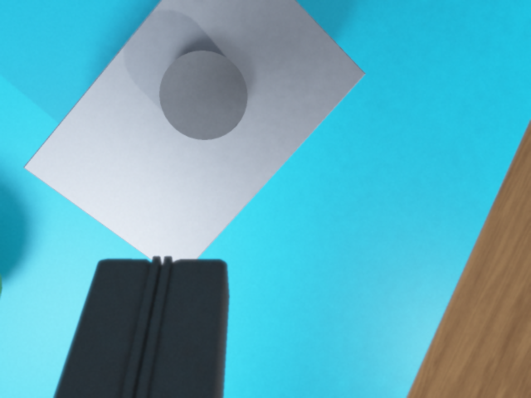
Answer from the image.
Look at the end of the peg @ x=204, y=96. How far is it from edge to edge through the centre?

0.031 m

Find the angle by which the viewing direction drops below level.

71 deg

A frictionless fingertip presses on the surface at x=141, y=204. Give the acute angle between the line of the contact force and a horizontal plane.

90 deg

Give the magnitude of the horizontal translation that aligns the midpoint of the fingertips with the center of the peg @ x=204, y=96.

0.039 m

